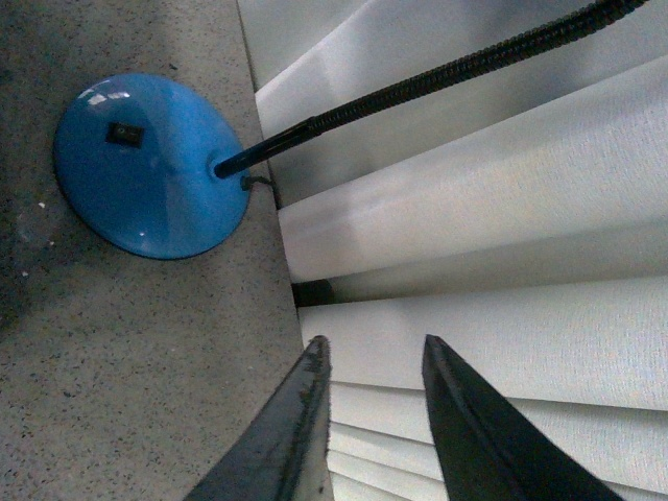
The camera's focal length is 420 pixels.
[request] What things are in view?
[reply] A blue round base with a black flexible neck, a grey speckled surface, white hanging folds, and two dark gripper fingers.
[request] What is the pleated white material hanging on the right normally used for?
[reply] Covering a window
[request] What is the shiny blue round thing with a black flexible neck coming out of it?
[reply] The base of a desk lamp
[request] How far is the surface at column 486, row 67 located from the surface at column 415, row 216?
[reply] That's roughly 11.3 centimetres.
